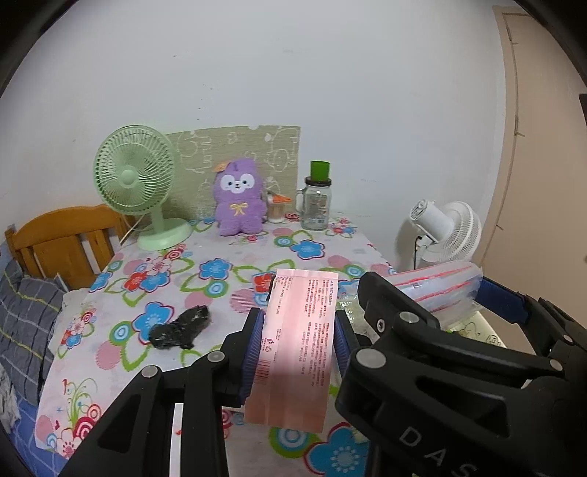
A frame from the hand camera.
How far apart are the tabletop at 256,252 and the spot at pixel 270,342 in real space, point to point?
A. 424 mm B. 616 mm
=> A. 424 mm
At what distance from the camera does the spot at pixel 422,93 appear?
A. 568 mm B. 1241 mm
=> A. 568 mm
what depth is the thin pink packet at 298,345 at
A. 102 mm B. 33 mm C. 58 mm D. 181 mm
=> A. 102 mm
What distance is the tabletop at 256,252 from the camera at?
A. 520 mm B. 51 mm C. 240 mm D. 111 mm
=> A. 520 mm
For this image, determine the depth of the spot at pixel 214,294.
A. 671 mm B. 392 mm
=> B. 392 mm
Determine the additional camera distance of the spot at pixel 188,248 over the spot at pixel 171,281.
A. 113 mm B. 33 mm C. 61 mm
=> A. 113 mm
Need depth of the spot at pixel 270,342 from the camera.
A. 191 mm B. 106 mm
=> B. 106 mm
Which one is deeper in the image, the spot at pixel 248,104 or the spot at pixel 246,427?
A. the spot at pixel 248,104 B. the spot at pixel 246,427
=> A. the spot at pixel 248,104
